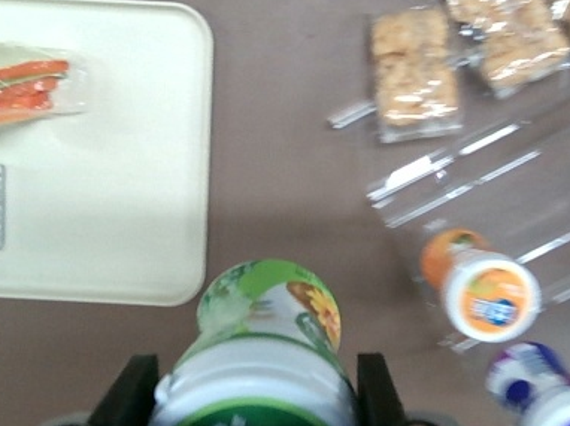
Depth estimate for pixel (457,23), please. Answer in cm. Pixel (457,23) sits about 47 centimeters away.
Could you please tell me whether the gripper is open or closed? The gripper's fingers are apart, so it is not fully closed.
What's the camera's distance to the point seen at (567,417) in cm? Close to 31 centimeters.
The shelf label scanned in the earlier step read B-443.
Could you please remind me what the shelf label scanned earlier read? The shelf label read B-443.
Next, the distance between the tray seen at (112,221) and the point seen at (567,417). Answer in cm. They're about 39 centimeters apart.
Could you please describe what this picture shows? A gripper's dark fingers are on either side of a green and white container above a brownish surface, with a pale tray holding a wrapped item on the left, and clear-wrapped snacks, a clear plastic stand and more small containers on the right.
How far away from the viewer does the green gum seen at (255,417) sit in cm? About 13 centimeters.
